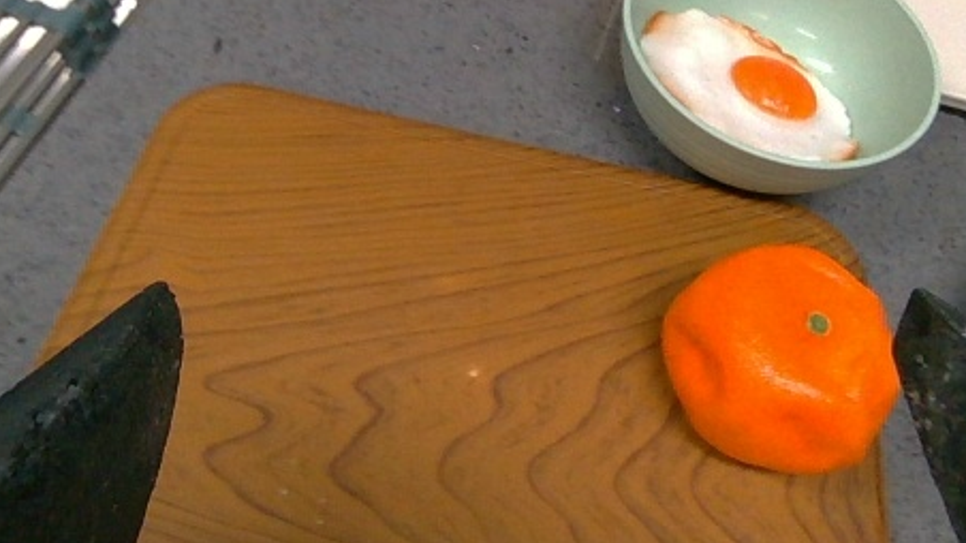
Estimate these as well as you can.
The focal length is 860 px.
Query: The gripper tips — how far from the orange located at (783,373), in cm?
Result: About 18.4 centimeters.
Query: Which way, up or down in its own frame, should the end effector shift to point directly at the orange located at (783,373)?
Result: Down.
